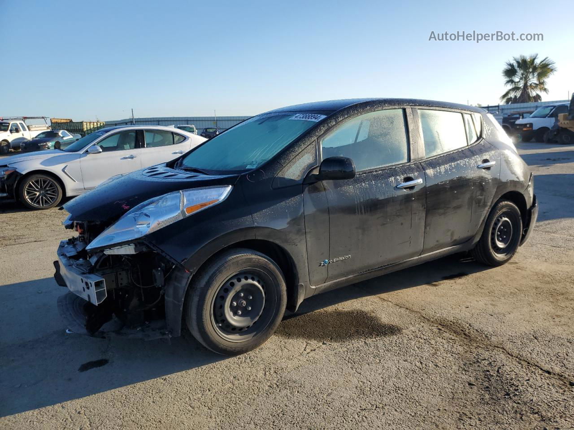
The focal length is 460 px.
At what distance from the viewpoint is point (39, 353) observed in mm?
3391

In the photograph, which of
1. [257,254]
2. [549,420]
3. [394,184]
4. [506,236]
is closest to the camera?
[549,420]

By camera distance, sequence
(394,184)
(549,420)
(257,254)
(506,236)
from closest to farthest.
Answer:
1. (549,420)
2. (257,254)
3. (394,184)
4. (506,236)

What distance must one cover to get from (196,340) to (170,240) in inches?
40.7

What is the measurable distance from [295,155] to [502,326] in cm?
212

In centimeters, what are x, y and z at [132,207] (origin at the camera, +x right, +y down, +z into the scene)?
(-105, -5, 318)

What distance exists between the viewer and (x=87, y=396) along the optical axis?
2.89m

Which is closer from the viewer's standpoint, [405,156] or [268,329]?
[268,329]

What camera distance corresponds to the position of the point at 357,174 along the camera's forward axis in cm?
371

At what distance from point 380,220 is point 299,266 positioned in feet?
2.69

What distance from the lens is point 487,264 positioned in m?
5.01

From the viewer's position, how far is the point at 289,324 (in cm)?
381

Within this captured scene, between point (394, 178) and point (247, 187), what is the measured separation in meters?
1.33

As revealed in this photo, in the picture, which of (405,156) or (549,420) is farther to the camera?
(405,156)

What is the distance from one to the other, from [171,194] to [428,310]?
2407 mm

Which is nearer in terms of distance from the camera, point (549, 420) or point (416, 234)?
point (549, 420)

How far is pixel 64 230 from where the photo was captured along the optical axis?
282 inches

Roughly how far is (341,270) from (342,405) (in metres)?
1.18

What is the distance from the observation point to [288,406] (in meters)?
2.74

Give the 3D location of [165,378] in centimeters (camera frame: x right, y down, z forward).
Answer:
(-80, 109, 308)

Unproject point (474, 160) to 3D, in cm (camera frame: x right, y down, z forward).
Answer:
(181, -52, 446)

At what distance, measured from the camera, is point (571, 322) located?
12.3 ft

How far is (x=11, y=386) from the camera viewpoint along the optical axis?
2988 millimetres
